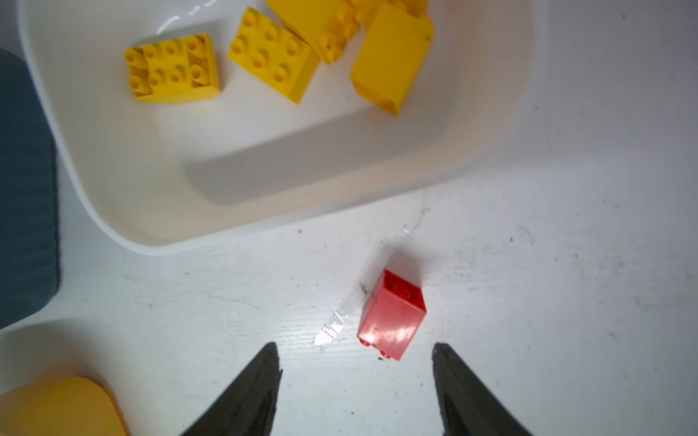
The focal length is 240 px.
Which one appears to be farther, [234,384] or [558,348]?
[558,348]

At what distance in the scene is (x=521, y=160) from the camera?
158 mm

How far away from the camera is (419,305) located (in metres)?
0.156

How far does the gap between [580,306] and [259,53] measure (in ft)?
0.854

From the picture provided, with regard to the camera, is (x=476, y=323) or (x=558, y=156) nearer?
(x=558, y=156)

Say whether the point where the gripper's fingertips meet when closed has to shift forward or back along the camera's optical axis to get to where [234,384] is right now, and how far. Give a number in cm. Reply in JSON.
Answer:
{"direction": "back", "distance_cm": 2.4}

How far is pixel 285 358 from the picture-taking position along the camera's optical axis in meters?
0.211

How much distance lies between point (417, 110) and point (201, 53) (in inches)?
5.78

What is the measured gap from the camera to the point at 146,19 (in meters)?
0.167

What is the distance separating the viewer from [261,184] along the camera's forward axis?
18.7 cm

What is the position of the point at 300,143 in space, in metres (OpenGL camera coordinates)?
(-0.038, 0.049, -0.177)

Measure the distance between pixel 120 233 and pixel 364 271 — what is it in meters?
0.153

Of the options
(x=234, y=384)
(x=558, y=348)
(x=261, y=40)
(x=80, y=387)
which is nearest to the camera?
(x=234, y=384)

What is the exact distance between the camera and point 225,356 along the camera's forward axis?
221 millimetres

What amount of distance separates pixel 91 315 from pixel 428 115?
1.155 feet

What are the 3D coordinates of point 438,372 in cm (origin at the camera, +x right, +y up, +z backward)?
(3.1, -5.2, -8.7)

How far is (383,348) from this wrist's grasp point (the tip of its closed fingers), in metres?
0.075

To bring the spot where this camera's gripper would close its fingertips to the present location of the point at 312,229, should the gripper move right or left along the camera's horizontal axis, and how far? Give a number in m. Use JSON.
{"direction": "left", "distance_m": 0.030}

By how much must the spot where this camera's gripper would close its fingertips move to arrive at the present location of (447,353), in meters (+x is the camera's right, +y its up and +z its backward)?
(0.034, 0.006, 0.010)

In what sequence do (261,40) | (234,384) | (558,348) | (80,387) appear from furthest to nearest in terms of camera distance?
(80,387)
(558,348)
(261,40)
(234,384)

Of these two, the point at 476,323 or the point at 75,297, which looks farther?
the point at 75,297

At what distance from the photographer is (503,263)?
0.556 ft

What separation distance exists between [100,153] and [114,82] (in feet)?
0.162

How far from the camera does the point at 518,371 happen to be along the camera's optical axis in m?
0.180

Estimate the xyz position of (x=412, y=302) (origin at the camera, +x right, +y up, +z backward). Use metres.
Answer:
(0.038, -0.051, -0.154)

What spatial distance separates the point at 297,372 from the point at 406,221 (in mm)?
154

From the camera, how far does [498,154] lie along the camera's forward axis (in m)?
0.160
